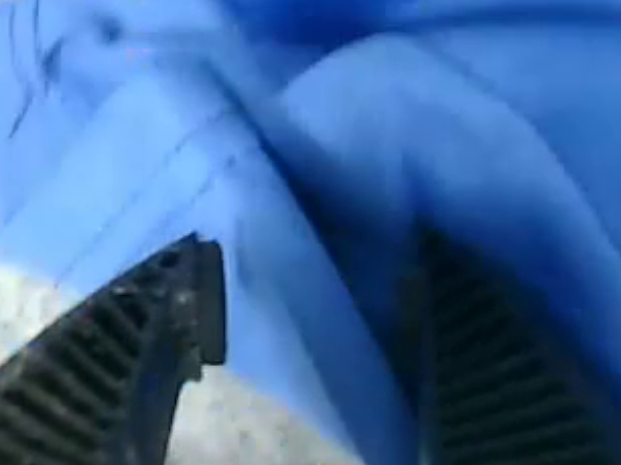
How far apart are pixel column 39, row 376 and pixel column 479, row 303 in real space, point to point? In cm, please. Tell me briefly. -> The distance from pixel column 39, row 376 to pixel column 479, row 303 is 5.3 centimeters.
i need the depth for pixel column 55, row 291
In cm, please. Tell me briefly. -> The estimated depth of pixel column 55, row 291 from the camera is 21.9 centimeters.
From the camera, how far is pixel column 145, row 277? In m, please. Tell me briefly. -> Relative to the camera, pixel column 145, row 277 sits at a depth of 0.125 meters.
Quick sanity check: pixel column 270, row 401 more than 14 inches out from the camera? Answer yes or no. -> No
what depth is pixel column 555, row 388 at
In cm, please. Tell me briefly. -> Pixel column 555, row 388 is at a depth of 10.2 centimeters.
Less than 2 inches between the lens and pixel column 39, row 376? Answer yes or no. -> No
